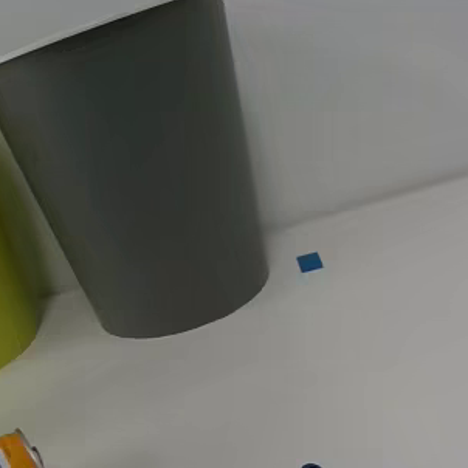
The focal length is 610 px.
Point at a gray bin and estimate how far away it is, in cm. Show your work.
Pixel: (140, 157)
Opposite edges: (95, 26), (195, 326)
Span in the image = sqrt((195 - 95)**2 + (326 - 26)**2) = 316 px
Physical span ~ 22.6 cm
Distance = focal length * physical span / span in the image = 610 * 22.6 / 316 = 43.6 cm
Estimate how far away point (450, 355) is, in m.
0.35
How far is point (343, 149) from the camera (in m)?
0.59
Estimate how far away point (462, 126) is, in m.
0.58
